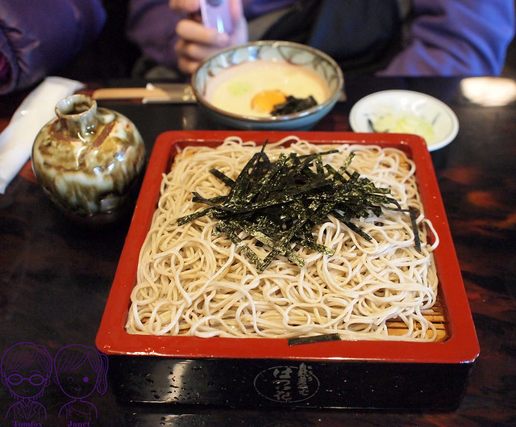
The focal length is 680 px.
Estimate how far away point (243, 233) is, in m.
0.435
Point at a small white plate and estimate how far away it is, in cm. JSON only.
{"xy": [406, 110], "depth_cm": 61.3}
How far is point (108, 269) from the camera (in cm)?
48.4
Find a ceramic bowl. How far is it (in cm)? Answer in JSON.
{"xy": [274, 56], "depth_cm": 62.2}
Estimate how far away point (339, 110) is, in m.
0.619
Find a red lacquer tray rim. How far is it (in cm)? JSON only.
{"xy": [280, 347], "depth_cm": 37.6}
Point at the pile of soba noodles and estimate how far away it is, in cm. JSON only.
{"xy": [285, 289], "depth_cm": 41.3}
